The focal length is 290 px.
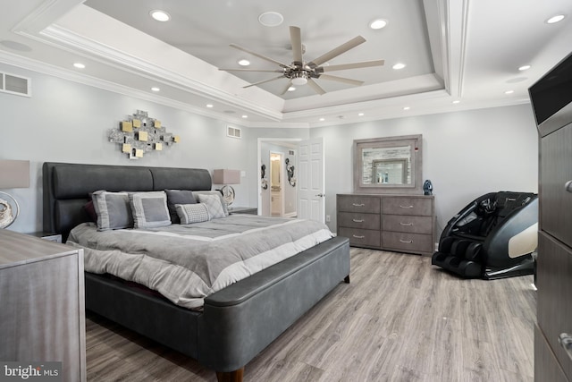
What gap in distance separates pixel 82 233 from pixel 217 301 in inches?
78.2

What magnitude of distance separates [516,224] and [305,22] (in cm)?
334

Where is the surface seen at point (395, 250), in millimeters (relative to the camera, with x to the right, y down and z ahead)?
(1817, 979, 4848)

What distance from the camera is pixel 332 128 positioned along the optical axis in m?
6.02

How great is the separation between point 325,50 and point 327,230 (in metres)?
2.12

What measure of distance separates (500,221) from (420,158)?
1686 millimetres

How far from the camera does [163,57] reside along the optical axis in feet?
11.2

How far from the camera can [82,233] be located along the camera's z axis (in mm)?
2859

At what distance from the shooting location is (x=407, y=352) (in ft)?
6.74

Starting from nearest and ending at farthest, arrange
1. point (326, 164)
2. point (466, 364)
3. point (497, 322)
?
point (466, 364) → point (497, 322) → point (326, 164)

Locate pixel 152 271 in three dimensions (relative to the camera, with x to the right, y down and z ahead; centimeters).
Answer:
(-93, 56, 204)

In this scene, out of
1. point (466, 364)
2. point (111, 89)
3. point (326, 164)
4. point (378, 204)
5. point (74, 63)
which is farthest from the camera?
point (326, 164)

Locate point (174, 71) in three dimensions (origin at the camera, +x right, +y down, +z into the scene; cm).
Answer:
(-136, -147, 358)

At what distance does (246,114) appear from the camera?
5238 millimetres

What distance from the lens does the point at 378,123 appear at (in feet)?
18.0

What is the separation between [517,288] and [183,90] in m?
4.67

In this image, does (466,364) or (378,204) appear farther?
(378,204)

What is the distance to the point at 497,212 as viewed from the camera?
4012 mm

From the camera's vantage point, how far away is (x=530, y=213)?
350 centimetres

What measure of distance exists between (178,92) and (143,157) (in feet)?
3.33

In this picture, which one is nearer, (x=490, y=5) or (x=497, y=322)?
(x=490, y=5)

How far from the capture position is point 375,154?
550cm

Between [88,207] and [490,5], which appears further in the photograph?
[88,207]
